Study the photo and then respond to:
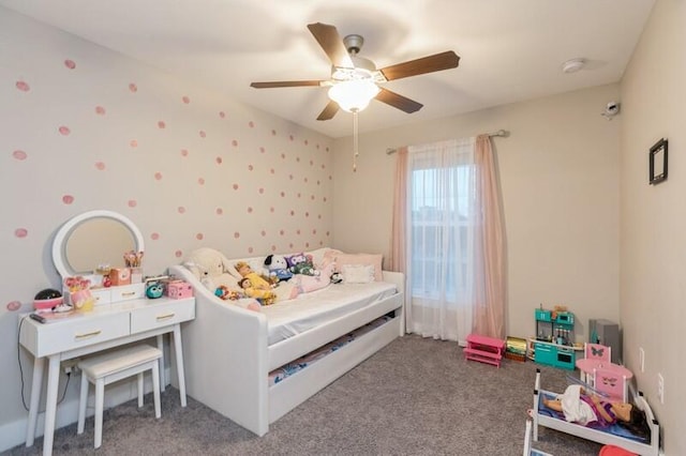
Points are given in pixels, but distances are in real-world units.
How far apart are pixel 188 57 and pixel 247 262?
1717mm

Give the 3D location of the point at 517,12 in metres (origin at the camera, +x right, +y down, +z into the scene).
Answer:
(0.98, -1.22, 1.82)

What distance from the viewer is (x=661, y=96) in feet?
5.46

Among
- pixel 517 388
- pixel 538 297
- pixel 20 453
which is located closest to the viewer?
pixel 20 453

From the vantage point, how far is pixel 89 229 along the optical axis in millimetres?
2105

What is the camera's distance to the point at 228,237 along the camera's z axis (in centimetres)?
300

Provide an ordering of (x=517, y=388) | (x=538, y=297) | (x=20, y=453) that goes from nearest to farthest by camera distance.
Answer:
(x=20, y=453) → (x=517, y=388) → (x=538, y=297)

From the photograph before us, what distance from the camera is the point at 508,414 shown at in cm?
211

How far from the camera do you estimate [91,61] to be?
83.7 inches

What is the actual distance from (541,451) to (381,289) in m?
1.80

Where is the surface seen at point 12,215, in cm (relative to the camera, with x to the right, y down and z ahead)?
(-187, -7, 182)

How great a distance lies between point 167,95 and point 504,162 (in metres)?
3.07

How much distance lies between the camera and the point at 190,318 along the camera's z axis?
87.0 inches

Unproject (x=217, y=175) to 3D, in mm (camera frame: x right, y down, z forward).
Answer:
(-1128, -475, 2895)

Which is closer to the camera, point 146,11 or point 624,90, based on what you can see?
point 146,11

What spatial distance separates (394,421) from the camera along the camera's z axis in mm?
2037

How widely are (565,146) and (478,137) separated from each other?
744mm

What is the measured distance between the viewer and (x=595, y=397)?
75.1 inches

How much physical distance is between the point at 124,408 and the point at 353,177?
3206mm

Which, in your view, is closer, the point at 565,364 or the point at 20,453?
the point at 20,453

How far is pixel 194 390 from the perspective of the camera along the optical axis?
2270 mm

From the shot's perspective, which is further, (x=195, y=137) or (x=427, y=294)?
(x=427, y=294)

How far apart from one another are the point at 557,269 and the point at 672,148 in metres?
1.70
